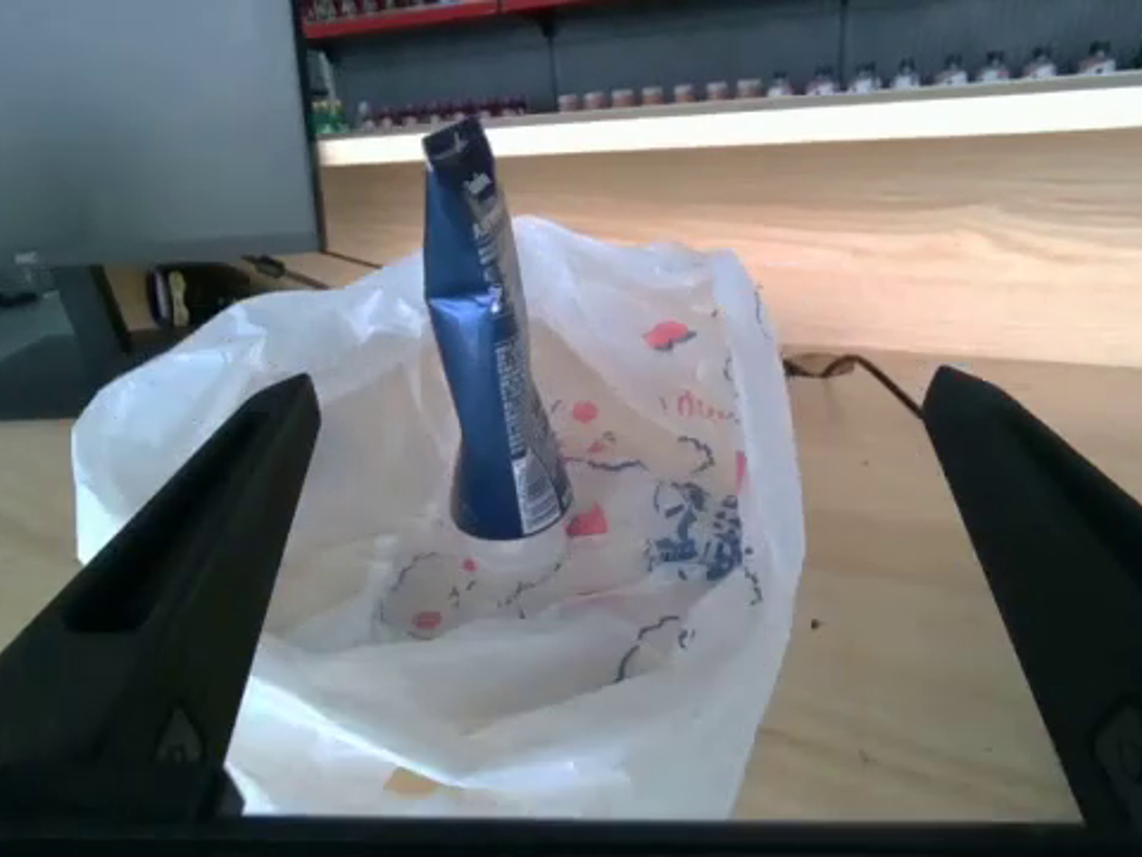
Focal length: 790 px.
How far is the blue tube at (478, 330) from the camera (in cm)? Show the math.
Real span ~ 3.7 cm
Edges: (435, 336), (530, 325)
Apparent span = sqrt((530 - 435)**2 + (336 - 325)**2) = 96 px
Depth = focal length * real span / apparent span = 790 * 3.7 / 96 = 30.4 cm
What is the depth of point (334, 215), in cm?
72.1
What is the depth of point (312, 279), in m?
0.743
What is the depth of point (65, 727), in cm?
6.2
